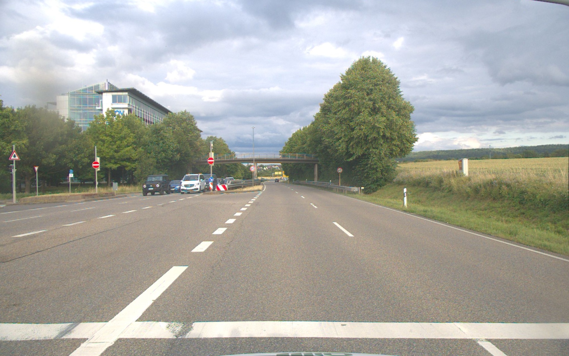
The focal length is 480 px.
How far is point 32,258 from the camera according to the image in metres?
8.98

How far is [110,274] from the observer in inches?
299

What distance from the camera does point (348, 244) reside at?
435 inches

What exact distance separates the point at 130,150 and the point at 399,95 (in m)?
45.4

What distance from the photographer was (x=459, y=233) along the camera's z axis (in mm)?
13549

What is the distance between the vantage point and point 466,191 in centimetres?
2673

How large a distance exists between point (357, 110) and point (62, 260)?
4080 centimetres

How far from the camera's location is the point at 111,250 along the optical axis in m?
10.1

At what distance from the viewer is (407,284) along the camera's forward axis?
6.85 m

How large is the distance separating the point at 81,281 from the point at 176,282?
143 cm

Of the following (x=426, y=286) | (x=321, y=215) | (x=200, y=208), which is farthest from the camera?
(x=200, y=208)

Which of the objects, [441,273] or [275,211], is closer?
[441,273]

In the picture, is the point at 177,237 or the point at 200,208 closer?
the point at 177,237

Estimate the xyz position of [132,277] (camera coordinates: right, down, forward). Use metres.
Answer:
(-2.42, 1.50, 7.37)

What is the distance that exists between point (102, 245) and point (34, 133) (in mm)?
51134

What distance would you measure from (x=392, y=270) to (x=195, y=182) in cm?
4071

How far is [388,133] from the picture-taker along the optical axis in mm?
46414

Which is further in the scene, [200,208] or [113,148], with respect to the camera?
[113,148]

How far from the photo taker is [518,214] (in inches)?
776

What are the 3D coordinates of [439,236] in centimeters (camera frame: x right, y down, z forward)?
(396, 155, 1263)

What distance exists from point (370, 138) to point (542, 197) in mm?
27476

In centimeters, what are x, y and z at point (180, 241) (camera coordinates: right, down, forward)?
(-259, 151, 1136)

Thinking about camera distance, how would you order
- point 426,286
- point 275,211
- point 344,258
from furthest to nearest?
point 275,211
point 344,258
point 426,286
